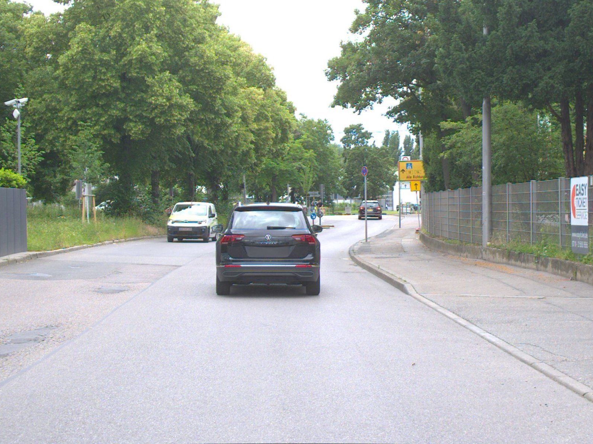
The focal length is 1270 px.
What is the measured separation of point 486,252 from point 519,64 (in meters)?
5.50

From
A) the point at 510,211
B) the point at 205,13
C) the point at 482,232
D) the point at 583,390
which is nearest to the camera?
the point at 583,390

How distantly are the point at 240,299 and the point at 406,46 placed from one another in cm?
2220

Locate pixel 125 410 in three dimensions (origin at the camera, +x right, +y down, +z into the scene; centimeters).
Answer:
(-129, 141, 953)

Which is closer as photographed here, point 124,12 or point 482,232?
point 482,232

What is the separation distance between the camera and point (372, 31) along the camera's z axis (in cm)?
4483

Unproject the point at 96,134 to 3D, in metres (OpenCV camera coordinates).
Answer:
(-9.01, -3.92, 57.33)

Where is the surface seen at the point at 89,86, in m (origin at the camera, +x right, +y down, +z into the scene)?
(-9.90, -6.45, 60.76)

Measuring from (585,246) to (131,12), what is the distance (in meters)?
42.1

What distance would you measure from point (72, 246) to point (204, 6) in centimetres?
3017

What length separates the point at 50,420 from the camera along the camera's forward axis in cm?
906

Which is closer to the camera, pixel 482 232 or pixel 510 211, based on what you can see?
pixel 510 211

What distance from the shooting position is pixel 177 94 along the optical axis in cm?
5940

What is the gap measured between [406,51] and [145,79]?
21375mm

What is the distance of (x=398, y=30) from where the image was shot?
40209mm

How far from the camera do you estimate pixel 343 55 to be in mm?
43731

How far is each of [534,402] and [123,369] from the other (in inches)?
159

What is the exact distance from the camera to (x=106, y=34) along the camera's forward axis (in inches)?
2385

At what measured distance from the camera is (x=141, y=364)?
12389mm

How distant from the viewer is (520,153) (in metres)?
32.3

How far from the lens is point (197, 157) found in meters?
76.9

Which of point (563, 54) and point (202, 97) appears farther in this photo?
point (202, 97)

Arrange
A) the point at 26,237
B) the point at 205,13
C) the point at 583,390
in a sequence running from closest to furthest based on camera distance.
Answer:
the point at 583,390
the point at 26,237
the point at 205,13
